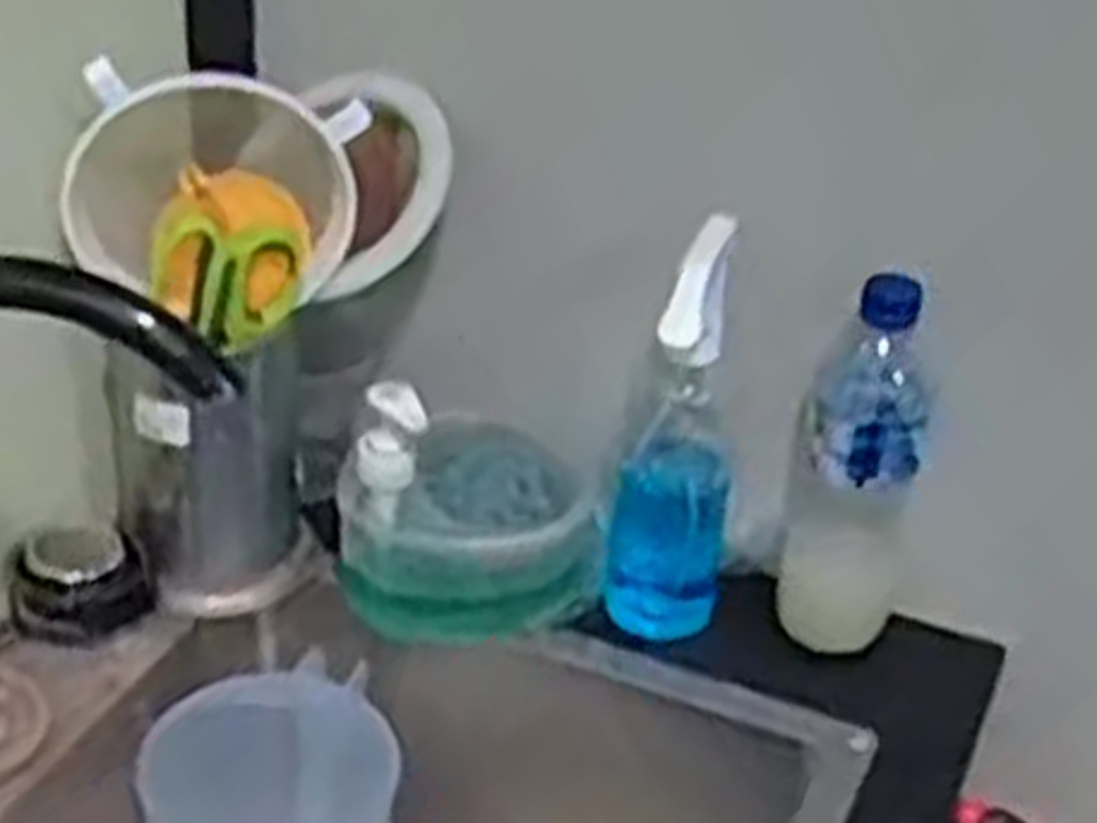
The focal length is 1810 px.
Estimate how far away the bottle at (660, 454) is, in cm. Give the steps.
Opposite edges: (703, 223), (687, 639)
Physical span ≈ 22.8 cm
Span in the image = √((703 − 687)² + (639 − 223)²) = 416 px
Depth = focal length × physical span ÷ span in the image = 1810 × 22.8 ÷ 416 = 99.2 cm
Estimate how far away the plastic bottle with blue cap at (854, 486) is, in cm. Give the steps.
Opposite edges: (890, 270), (821, 654)
Physical span ≈ 21.3 cm
Span in the image = √((890 − 821)² + (654 − 270)²) = 390 px
Depth = focal length × physical span ÷ span in the image = 1810 × 21.3 ÷ 390 = 98.9 cm
